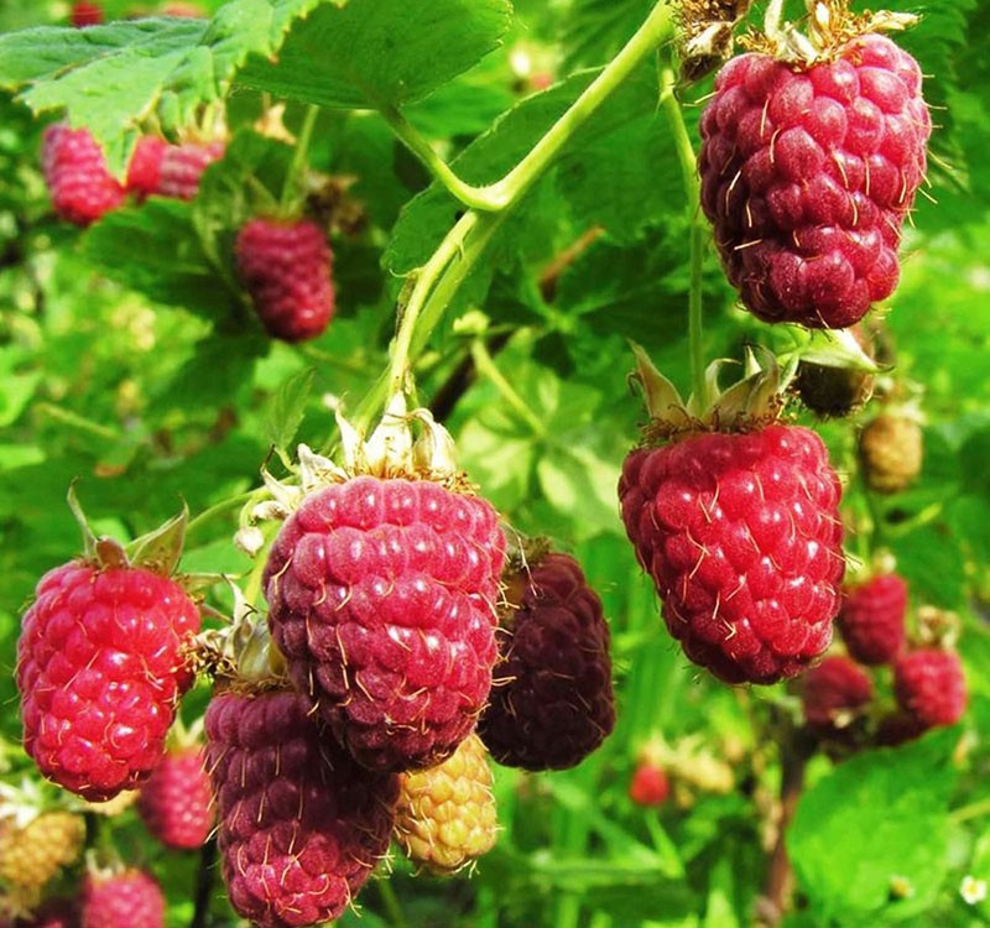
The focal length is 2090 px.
| less depth (the dark purple raspberry seen at [814, 178] vs the green sepal seen at [161, 546]) | The dark purple raspberry. |
| less depth (the surface at [769, 109] vs the green stem seen at [694, 229]) | The surface at [769, 109]. |
| less depth (the surface at [520, 496] vs the surface at [303, 764]) | The surface at [303, 764]. |
| less depth (the surface at [271, 292] vs the unripe yellow raspberry seen at [448, 811]) | The unripe yellow raspberry seen at [448, 811]. |
| the raspberry seen at [390, 613] z-depth | 16.4 centimeters. |
| the surface at [769, 109] to the green stem seen at [694, 229] dist | 2.6 centimeters. |
